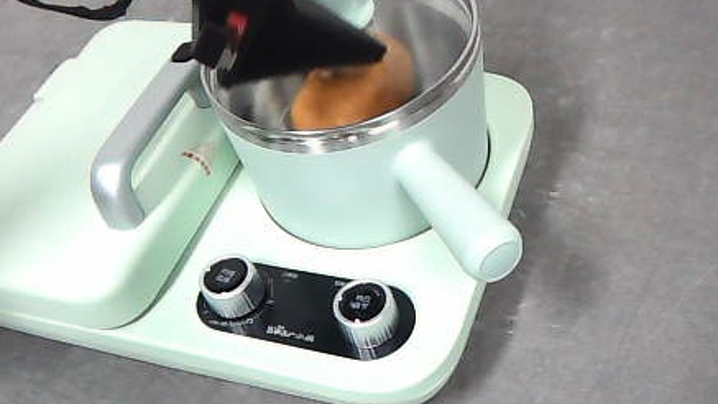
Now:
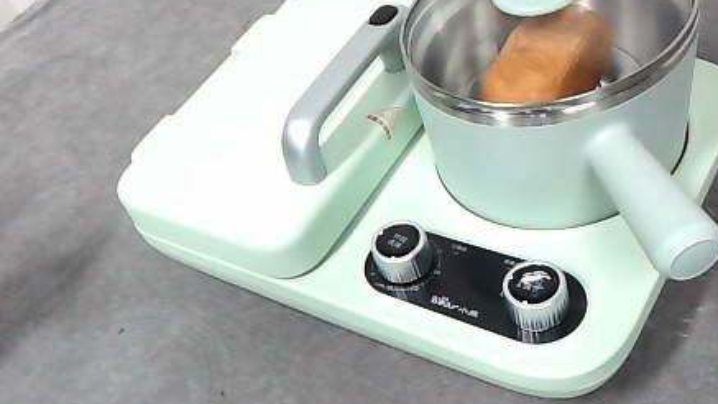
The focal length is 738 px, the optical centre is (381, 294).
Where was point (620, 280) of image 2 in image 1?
[442, 288]
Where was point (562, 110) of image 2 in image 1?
[368, 132]
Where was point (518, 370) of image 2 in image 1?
[360, 388]
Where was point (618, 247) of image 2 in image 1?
[436, 258]
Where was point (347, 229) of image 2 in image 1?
[174, 269]
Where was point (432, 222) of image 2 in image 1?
[261, 253]
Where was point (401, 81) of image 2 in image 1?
[212, 116]
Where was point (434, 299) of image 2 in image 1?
[270, 329]
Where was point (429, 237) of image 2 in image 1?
[258, 268]
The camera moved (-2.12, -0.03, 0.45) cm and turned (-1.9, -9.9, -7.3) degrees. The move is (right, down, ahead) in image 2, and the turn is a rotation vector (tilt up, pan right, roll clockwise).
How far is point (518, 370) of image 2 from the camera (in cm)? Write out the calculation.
Match in image 1: (360, 388)
Lens distortion: small
Without the rotation = (360, 388) rotated by (1.9, 9.9, 7.3) degrees = (477, 369)
Disparity in x = 477 - 518 = -41 px
Pixels from centre = 477 - 381 = 96 px
Depth = (focal length · move right - pixels from centre · move ahead) / disparity = (738 · (-2.12) - 96 · 0.45) / (-41) = (-1564.56 - 43.2) / (-41) = -1607.76 / (-41) = 39.2 cm
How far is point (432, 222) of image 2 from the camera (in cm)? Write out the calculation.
Match in image 1: (261, 253)
Lens distortion: small
Without the rotation = (261, 253) rotated by (1.9, 9.9, 7.3) degrees = (397, 222)
Disparity in x = 397 - 432 = -35 px
Pixels from centre = 397 - 381 = 16 px
Depth = (focal length · move right - pixels from centre · move ahead) / disparity = (738 · (-2.12) - 16 · 0.45) / (-35) = (-1564.56 - 7.2) / (-35) = -1571.76 / (-35) = 44.9 cm
